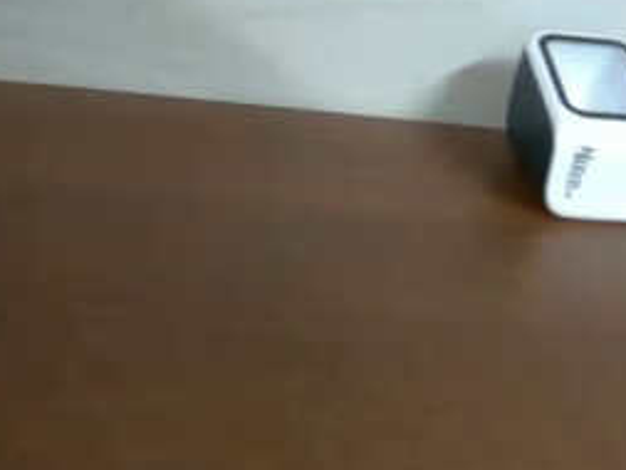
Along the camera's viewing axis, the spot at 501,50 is 24.3 inches out.
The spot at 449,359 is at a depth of 15.6 inches.
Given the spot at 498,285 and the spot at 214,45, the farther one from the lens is the spot at 214,45.
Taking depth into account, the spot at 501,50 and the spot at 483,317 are 10.6 inches apart.
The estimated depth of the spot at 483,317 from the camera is 17.0 inches.
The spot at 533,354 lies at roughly 16.2 inches from the camera.
